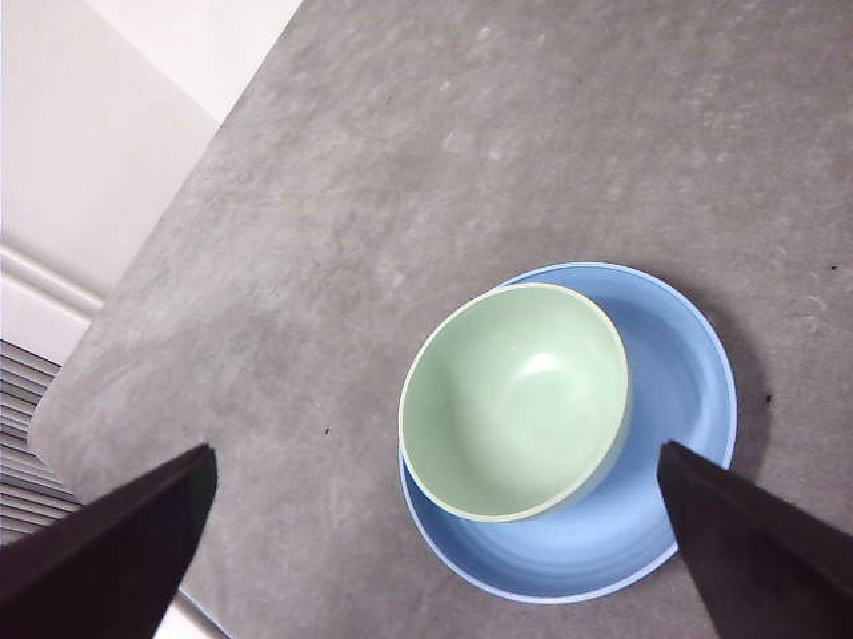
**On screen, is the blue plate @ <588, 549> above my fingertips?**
No.

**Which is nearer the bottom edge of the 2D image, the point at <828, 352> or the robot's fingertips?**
The robot's fingertips.

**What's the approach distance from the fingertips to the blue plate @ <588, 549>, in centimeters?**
Roughly 14.5cm.

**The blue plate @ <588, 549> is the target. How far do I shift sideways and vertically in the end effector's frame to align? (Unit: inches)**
3.1in right, then 6.1in down.

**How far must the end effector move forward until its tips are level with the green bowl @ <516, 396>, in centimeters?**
Roughly 23.1cm.

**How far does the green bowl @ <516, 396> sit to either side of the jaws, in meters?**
0.050m right.

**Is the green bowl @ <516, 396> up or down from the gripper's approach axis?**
Down.

